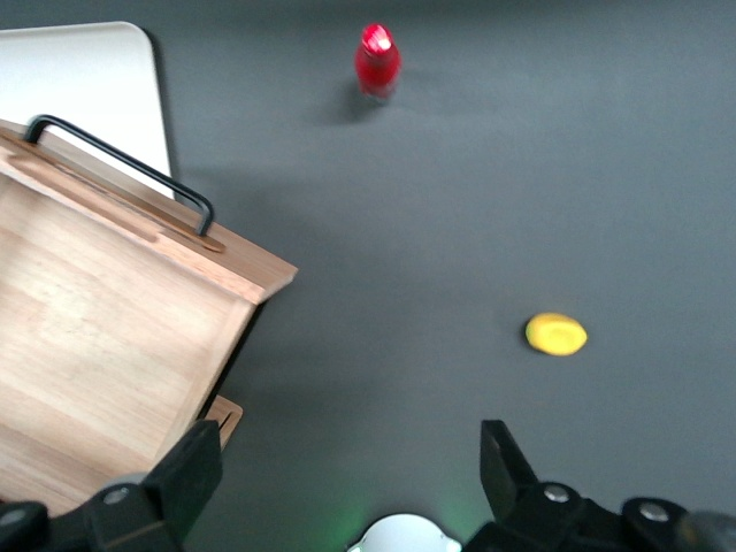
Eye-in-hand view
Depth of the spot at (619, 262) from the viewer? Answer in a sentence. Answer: Measured from the camera, the spot at (619, 262) is 25.3 in away.
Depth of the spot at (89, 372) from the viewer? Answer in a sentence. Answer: Measured from the camera, the spot at (89, 372) is 18.0 in away.
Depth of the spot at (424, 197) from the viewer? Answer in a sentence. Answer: Measured from the camera, the spot at (424, 197) is 24.7 in away.
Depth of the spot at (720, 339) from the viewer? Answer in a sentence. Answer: Measured from the camera, the spot at (720, 339) is 26.1 in away.
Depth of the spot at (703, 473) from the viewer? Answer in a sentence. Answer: Measured from the camera, the spot at (703, 473) is 27.7 in away.
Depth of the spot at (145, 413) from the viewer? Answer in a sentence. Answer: Measured from the camera, the spot at (145, 413) is 18.3 in away.
